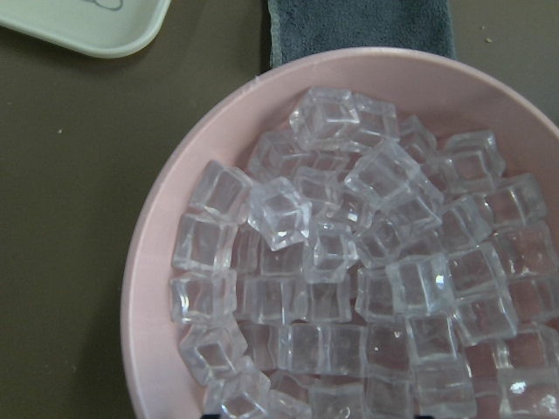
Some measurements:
The true width of the ice @ (280, 213) is three centimetres.
The ice @ (280, 213) sits nineteen centimetres from the camera.
